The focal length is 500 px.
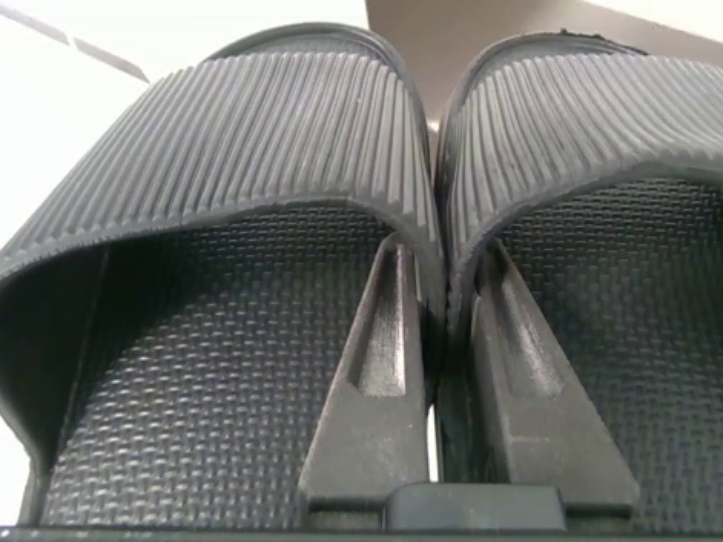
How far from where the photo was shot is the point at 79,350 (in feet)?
0.352

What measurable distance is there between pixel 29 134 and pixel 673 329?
1.707m

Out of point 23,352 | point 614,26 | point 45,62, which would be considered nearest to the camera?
point 23,352

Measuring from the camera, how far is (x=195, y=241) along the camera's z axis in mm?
119

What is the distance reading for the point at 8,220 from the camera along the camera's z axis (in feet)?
4.438

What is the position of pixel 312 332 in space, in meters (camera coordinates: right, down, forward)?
(-0.010, 0.013, 0.106)

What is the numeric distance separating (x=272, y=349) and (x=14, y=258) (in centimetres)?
4.6

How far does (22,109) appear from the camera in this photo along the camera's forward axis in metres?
1.489

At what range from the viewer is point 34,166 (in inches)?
55.46

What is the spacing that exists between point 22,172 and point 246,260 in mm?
1577

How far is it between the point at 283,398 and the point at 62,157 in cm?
155.1

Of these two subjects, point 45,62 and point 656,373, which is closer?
point 656,373

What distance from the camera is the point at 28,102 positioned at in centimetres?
149.7

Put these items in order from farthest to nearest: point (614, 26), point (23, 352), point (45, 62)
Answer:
point (45, 62), point (614, 26), point (23, 352)

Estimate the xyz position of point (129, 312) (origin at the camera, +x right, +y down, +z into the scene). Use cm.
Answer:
(-4.9, 0.9, 11.2)

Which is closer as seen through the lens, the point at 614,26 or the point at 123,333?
the point at 123,333

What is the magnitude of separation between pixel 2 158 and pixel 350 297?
65.69 inches

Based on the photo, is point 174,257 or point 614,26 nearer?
point 174,257

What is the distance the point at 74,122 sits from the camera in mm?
1441

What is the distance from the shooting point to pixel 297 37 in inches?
5.90

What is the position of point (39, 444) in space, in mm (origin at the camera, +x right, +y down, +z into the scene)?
(-59, 32, 97)

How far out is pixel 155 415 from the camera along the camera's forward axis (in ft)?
0.328

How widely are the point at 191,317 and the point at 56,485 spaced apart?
0.038 m
